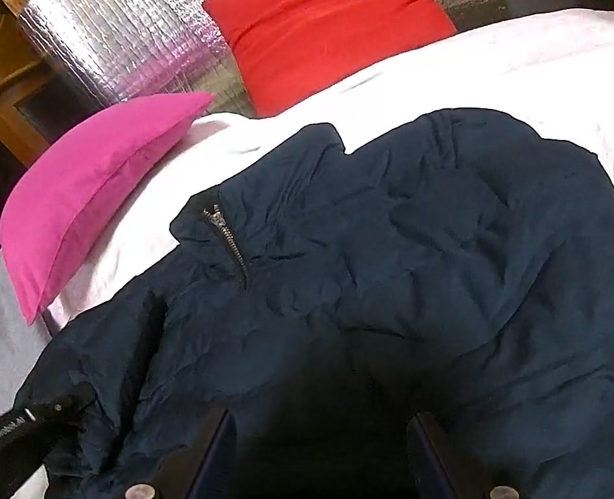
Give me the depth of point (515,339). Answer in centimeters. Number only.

14.4

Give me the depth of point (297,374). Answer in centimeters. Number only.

20.1

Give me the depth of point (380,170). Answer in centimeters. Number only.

27.1

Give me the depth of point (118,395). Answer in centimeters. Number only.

24.8

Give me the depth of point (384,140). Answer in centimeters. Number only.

28.4

